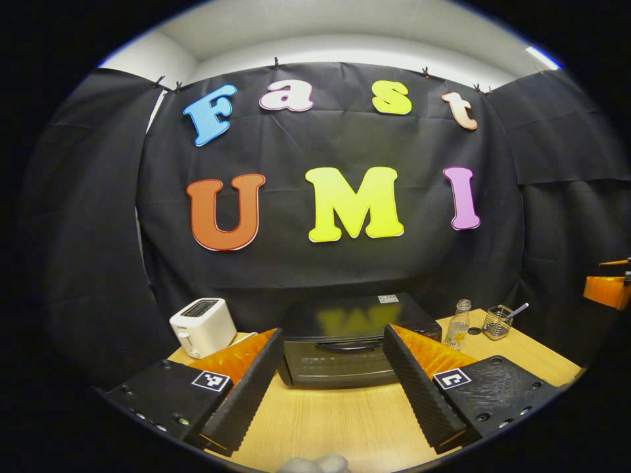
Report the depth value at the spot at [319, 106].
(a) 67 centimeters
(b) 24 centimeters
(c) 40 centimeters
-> a
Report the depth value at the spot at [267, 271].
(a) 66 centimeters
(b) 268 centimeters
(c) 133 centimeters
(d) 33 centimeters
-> a
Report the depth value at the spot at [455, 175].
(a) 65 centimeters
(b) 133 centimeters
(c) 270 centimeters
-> a
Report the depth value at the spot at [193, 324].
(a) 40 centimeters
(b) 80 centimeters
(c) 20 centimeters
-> a
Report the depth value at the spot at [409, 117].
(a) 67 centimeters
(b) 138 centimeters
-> a
